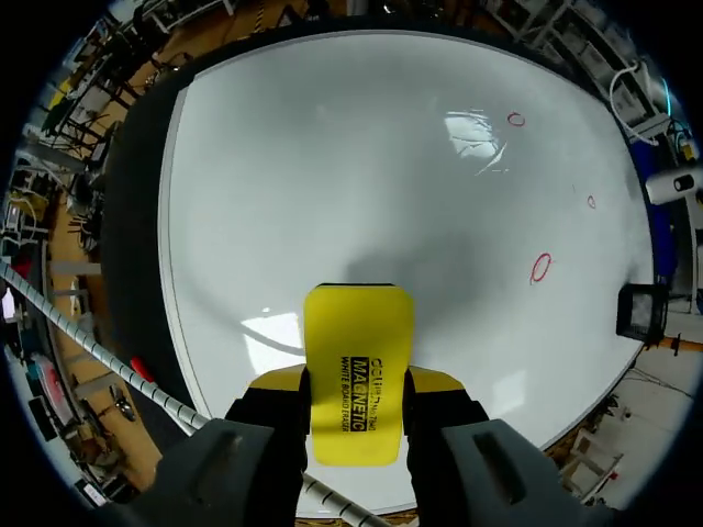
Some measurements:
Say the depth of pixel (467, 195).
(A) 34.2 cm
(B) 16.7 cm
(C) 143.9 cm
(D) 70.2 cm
(B) 16.7 cm
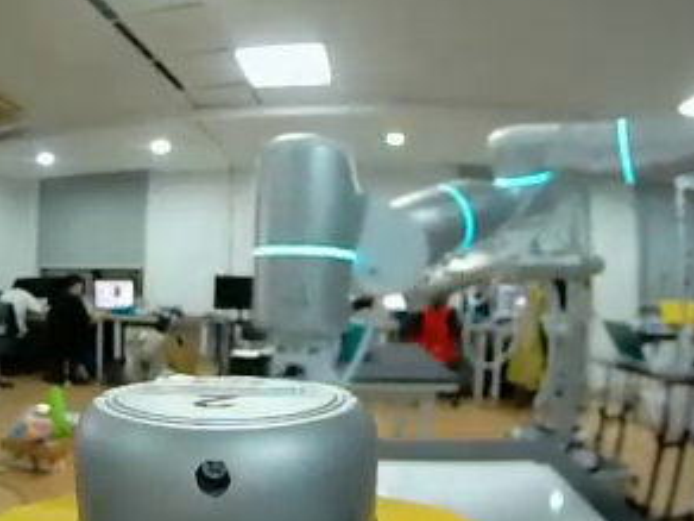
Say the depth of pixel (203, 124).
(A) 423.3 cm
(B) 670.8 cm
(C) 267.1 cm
(A) 423.3 cm
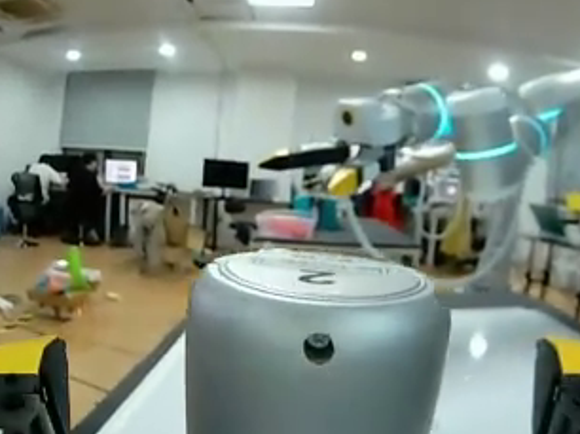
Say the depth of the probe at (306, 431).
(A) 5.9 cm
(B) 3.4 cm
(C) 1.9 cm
(A) 5.9 cm
